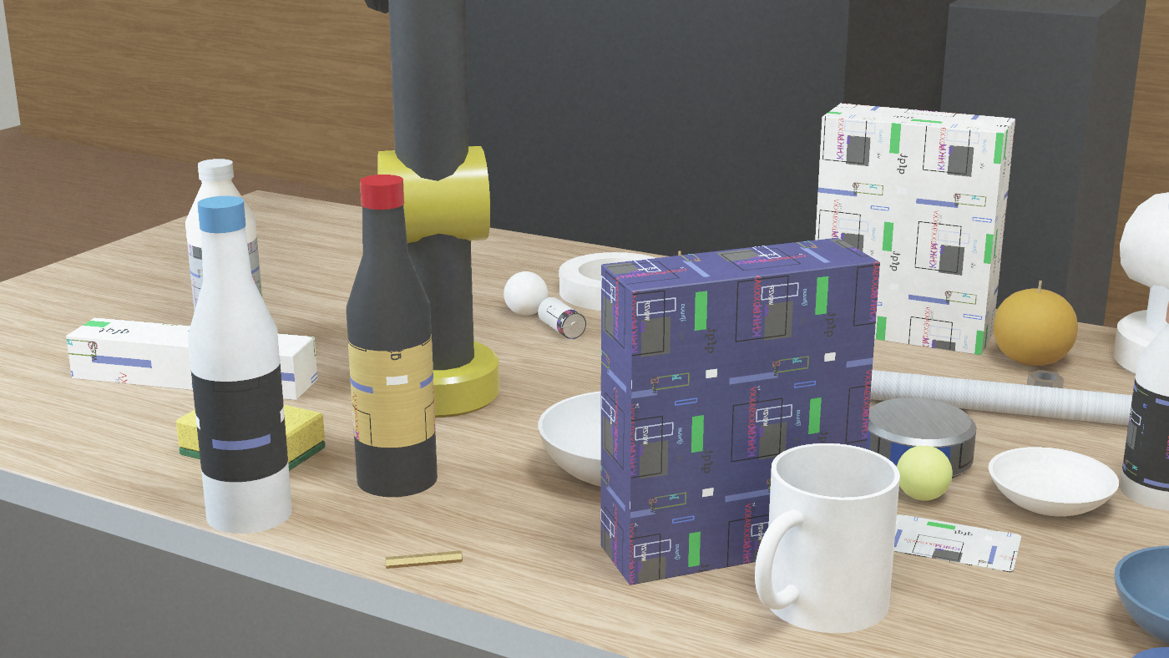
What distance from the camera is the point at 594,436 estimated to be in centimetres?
114.8

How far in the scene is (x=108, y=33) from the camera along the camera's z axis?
18.263ft

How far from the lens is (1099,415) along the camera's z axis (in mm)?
1184

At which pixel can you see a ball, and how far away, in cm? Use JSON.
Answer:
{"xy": [525, 293], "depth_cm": 140.9}

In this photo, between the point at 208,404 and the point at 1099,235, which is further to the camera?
the point at 1099,235

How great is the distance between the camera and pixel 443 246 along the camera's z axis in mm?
1177

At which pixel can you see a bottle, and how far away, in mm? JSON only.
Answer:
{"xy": [236, 382], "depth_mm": 987}

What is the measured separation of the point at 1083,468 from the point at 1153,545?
0.298 feet

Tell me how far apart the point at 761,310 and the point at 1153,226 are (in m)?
0.518

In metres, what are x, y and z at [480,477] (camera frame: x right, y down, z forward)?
(-0.078, 0.111, 1.108)

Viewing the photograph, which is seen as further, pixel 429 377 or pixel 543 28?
pixel 543 28

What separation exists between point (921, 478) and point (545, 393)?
34.6 cm

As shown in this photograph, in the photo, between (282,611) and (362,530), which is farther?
(362,530)

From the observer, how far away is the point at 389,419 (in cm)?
105.5

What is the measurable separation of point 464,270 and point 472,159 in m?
0.092

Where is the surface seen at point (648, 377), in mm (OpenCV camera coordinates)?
(40, 30, 911)

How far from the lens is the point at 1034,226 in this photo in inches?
92.85

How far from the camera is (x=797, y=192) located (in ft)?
6.577

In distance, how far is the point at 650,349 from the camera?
2.970 ft
